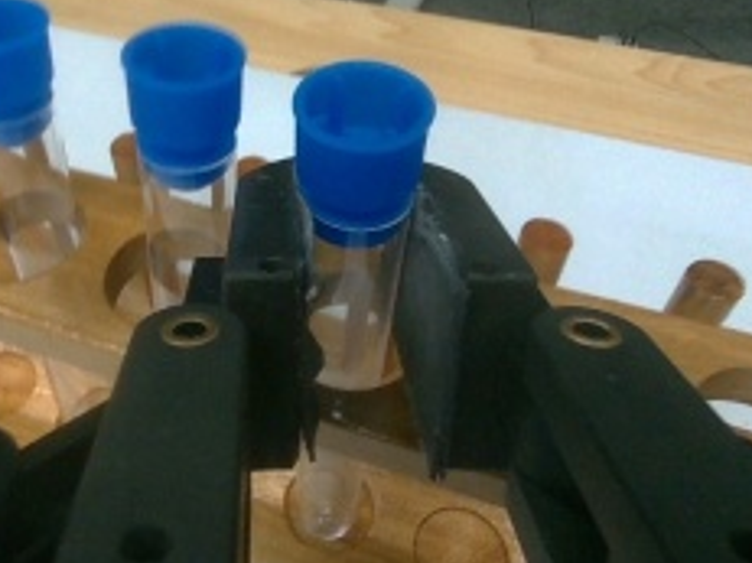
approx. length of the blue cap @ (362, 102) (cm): 1.9
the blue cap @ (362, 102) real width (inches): 0.5
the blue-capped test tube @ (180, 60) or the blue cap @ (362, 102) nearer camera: blue cap
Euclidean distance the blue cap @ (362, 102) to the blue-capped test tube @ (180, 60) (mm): 33
